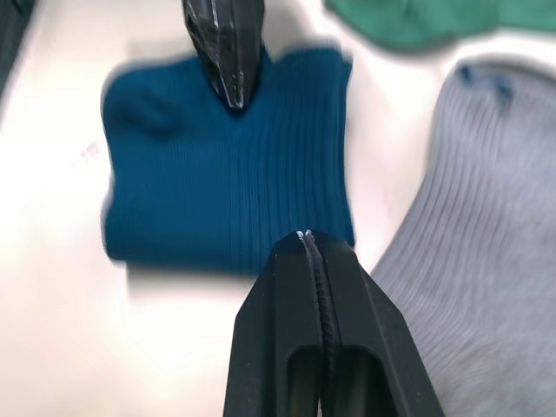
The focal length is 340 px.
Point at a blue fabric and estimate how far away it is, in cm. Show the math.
Position in the image: (215, 182)
Edges: (112, 163), (343, 159)
Size in pixels = √((343 - 112)² + (163 - 159)²) = 231 px
Actual size ≈ 9.0 cm
Distance = focal length × actual size / size in pixels = 340 × 9.0 / 231 = 13.2 cm
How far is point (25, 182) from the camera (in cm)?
13.9
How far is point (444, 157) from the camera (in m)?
0.135
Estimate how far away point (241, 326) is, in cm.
6.4
